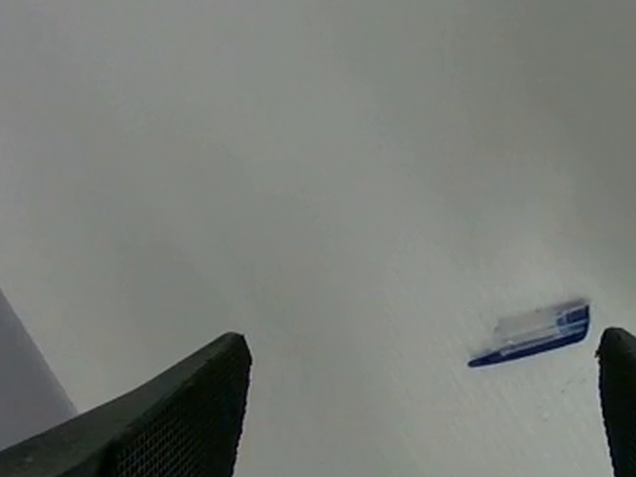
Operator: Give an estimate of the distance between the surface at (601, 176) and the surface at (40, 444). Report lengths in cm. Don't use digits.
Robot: twenty centimetres
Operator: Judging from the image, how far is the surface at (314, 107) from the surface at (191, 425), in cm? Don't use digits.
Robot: eighteen centimetres
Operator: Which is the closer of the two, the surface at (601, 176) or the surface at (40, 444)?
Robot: the surface at (40, 444)
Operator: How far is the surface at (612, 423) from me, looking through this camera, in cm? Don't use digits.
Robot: thirteen centimetres
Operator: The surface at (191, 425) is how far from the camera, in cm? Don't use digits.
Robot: twelve centimetres
